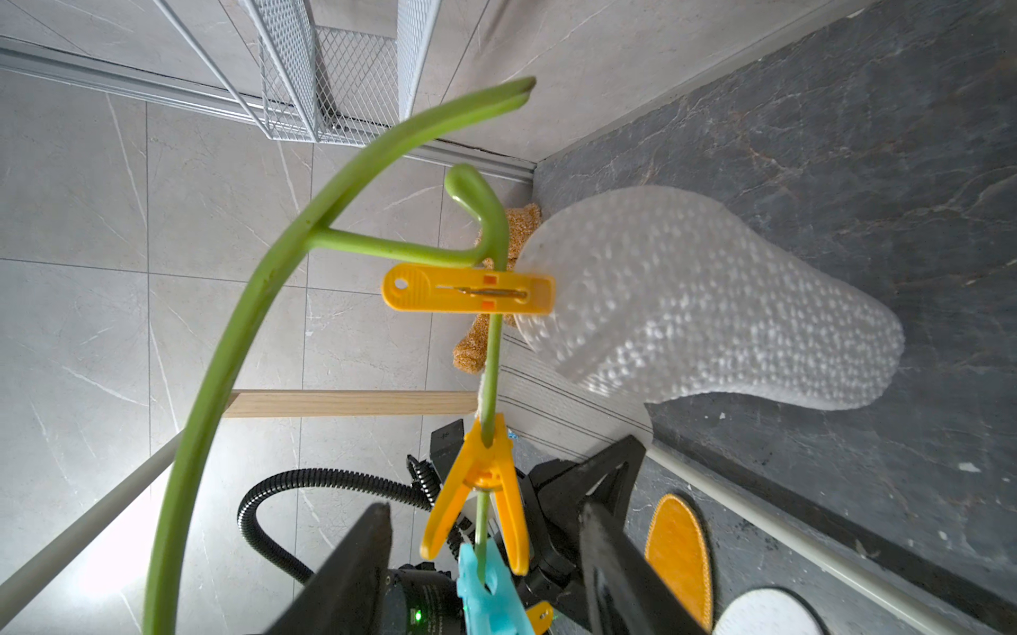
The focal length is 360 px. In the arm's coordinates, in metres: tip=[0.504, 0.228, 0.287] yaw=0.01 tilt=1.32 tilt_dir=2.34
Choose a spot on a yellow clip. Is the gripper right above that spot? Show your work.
Yellow clip: pixel (482, 468)
Spot straight below the gripper: (986, 490)
Offset right in the image ≈ -0.028 m
Offset up in the image ≈ 0.010 m
Image right, in the arm's axes = (cos(yaw), sin(yaw)) = (cos(0.01), sin(0.01)) = (1.000, 0.010)
Image up, in the arm's axes = (-sin(yaw), cos(yaw)) = (-0.010, 1.000)
Move = offset right × image right + offset up × image up = -0.028 × (1.000, 0.010) + 0.010 × (-0.010, 1.000) = (-0.028, 0.010) m
New position = tip + move = (0.504, 0.228) + (-0.028, 0.010) = (0.476, 0.238) m
Length of the move = √((-0.028)² + 0.010²) = 0.030 m
Lined up (within 0.02 m)? 0.030 ≥ 0.02, so no
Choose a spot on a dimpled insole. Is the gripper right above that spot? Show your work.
Dimpled insole: pixel (778, 329)
Spot straight below the gripper: (986, 490)
Offset right in the image ≈ 0.011 m, after correcting for the viewing angle (in raw pixels, the point is left of the landing spot)
Offset up in the image ≈ 0.060 m
Image right, in the arm's axes = (cos(yaw), sin(yaw)) = (cos(0.01), sin(0.01)) = (1.000, 0.010)
Image up, in the arm's axes = (-sin(yaw), cos(yaw)) = (-0.010, 1.000)
Move = offset right × image right + offset up × image up = 0.011 × (1.000, 0.010) + 0.060 × (-0.010, 1.000) = (0.010, 0.060) m
New position = tip + move = (0.504, 0.228) + (0.010, 0.060) = (0.514, 0.288) m
Length of the move = √(0.010² + 0.060²) = 0.061 m
Lined up (within 0.02 m)? 0.061 ≥ 0.02, so no
